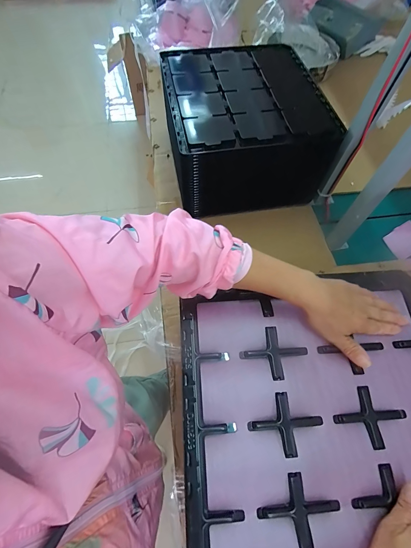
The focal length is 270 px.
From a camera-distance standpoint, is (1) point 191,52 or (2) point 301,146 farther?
(1) point 191,52

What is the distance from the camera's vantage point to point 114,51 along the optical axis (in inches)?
66.72

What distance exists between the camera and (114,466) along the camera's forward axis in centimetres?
31.5

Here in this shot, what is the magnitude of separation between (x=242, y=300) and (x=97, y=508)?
0.270 metres

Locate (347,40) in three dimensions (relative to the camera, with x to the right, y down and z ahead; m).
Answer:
(0.529, -0.873, 1.013)

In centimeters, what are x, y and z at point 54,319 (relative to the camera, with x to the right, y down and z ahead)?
(-11.6, 3.5, 20.9)

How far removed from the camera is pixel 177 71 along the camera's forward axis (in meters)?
0.660

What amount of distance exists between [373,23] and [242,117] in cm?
93.3

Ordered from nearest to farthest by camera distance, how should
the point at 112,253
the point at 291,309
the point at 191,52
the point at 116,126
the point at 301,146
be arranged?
the point at 112,253 → the point at 291,309 → the point at 301,146 → the point at 191,52 → the point at 116,126

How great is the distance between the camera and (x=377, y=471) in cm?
30.6

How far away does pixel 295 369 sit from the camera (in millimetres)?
346

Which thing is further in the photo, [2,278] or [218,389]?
[218,389]

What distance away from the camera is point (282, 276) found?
329mm

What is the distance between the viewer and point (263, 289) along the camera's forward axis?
326mm

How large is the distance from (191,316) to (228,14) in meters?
1.279

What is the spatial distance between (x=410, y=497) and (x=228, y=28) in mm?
1415

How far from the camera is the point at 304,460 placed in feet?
1.003

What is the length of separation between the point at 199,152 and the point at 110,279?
0.380 metres

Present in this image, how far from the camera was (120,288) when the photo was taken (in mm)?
238

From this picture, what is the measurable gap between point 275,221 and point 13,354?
2.163ft

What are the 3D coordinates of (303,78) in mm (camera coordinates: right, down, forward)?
(246, -490, 678)

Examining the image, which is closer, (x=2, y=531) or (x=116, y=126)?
(x=2, y=531)

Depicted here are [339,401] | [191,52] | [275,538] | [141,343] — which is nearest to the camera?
[275,538]
